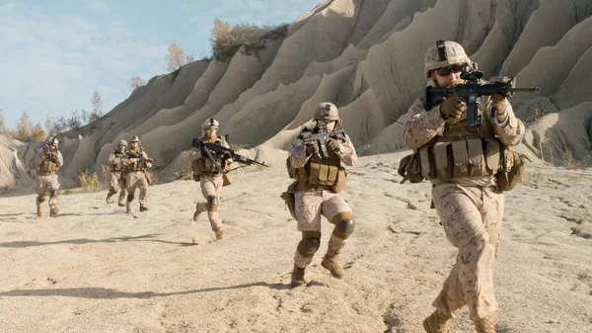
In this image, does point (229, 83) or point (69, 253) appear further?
point (229, 83)

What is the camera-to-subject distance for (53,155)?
389 inches

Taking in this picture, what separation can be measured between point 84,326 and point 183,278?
4.38 feet

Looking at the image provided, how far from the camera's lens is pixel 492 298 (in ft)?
8.20

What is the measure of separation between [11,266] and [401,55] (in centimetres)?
1705

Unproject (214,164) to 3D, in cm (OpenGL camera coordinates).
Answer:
(-116, 3, -671)

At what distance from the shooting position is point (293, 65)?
25.5 m

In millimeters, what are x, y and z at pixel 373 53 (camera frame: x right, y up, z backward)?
(3233, 4695, -19625)

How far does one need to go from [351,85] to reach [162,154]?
1087cm

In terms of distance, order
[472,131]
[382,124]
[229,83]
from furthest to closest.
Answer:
[229,83]
[382,124]
[472,131]

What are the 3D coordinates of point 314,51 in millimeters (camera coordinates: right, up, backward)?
(1004, 6298, -25875)

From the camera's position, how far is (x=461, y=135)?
9.62 ft

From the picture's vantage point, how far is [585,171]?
33.1 feet

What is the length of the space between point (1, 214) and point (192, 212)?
16.2ft

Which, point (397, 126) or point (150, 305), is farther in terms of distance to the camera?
point (397, 126)

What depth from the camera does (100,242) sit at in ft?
23.0

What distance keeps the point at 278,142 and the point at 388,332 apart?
51.1ft

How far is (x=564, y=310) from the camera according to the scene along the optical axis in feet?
10.4

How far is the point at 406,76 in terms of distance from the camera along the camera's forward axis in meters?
19.6

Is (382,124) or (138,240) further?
(382,124)

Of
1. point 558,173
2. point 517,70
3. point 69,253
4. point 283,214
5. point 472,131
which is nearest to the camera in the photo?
point 472,131

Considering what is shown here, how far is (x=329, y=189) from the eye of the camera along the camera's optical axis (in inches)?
172

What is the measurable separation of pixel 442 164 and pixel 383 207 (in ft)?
18.1
